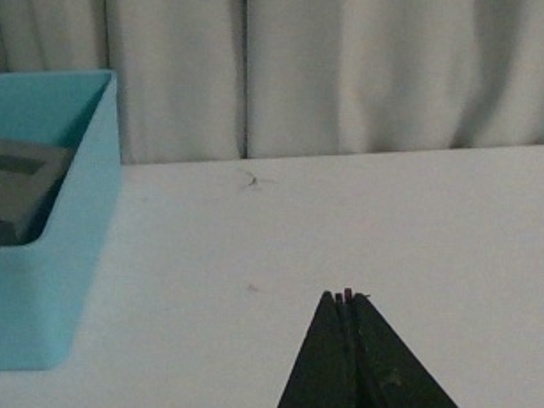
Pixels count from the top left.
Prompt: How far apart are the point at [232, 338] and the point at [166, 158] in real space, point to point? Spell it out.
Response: Two hundred ten millimetres.

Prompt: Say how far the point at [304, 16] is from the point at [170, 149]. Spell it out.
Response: One hundred sixty-eight millimetres.

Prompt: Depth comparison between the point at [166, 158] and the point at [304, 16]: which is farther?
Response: The point at [166, 158].

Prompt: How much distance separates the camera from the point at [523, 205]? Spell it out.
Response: Five hundred seventy-five millimetres.

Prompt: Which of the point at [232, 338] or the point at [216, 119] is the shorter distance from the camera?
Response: The point at [232, 338].

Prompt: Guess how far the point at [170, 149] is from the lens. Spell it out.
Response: Six hundred nine millimetres.

